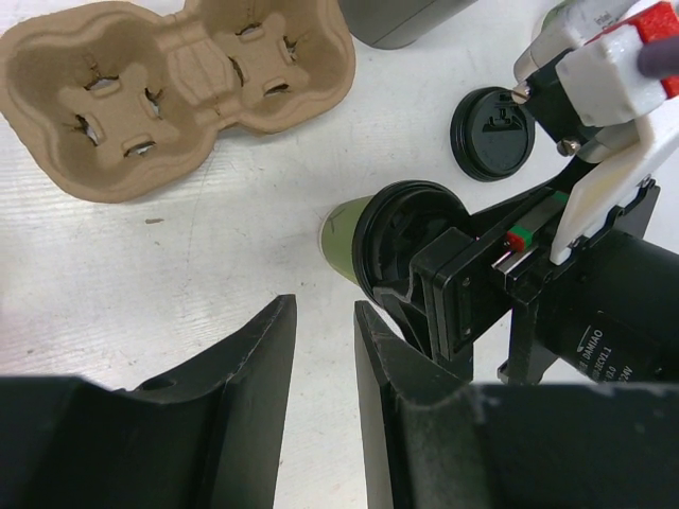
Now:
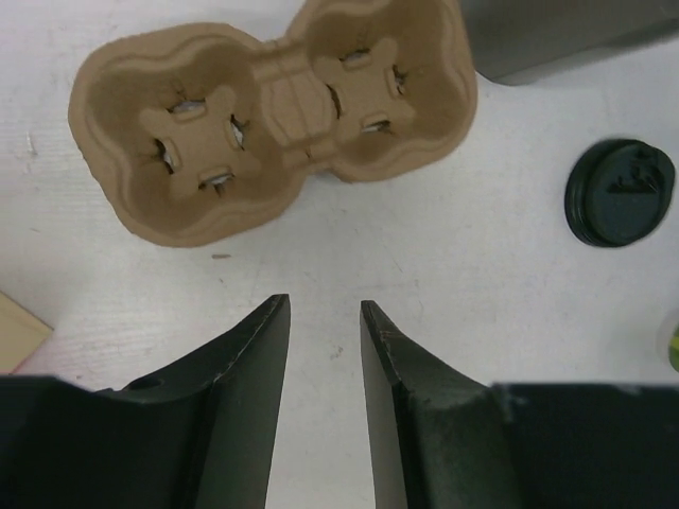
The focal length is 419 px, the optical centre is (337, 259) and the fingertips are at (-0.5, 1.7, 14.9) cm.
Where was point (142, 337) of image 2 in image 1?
[89, 305]
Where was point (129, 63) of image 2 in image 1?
[42, 39]
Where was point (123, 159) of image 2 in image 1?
[48, 125]
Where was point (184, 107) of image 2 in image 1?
[99, 85]
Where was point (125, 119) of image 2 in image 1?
[46, 96]
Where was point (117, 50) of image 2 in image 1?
[29, 28]
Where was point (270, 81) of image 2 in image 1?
[174, 49]
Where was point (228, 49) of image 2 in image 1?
[132, 24]
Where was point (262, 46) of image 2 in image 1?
[163, 19]
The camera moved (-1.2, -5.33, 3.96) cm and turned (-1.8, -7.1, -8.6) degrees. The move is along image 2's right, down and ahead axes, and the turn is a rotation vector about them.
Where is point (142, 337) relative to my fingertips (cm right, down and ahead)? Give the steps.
Match in image 1: (89, 305)
Lens distortion: small
Without the rotation = (89, 305) rotated by (1.8, 7.1, 8.6) degrees = (152, 258)
Disparity in y = 258 - 337 = -79 px
Pixels from centre = 258 - 259 = -1 px
Depth = (focal length · move down - pixels from centre · move ahead) / disparity = (419 · (-5.33) - (-1) · 3.96) / (-79) = (-2233.27 - (-3.96)) / (-79) = -2229.31 / (-79) = 28.2 cm
Right of the camera = (x - centre x) · depth / focal length = (142 - 337) · 28.2 / 419 = -13.1 cm
Down from the camera = (y - centre y) · depth / focal length = (337 - 259) · 28.2 / 419 = 5.2 cm
Offset = (right, down, depth) - fingertips = (-13.1, 5.2, 28.2) - (-0.5, 1.7, 14.9) = (-12.6, 3.5, 13.3) cm
Between the fingers? no
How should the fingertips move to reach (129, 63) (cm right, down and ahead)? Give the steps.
Match in image 1: (42, 39)
Lens distortion: small
Without the rotation = (42, 39) rotated by (1.8, 7.1, 8.6) degrees = (143, 2)
Disparity in y = 2 - 63 = -61 px
Pixels from centre = 2 - 259 = -257 px
Depth = (focal length · move down - pixels from centre · move ahead) / disparity = (419 · (-5.33) - (-257) · 3.96) / (-61) = (-2233.27 - (-1017.72)) / (-61) = -1215.55 / (-61) = 19.9 cm
Right of the camera ≈ -9.9 cm
Down from the camera ≈ -9.4 cm
Offset = (right, down, depth) - fingertips = (-9.9, -9.4, 19.9) - (-0.5, 1.7, 14.9) = (-9.4, -11.1, 5.0) cm
Between the fingers? no
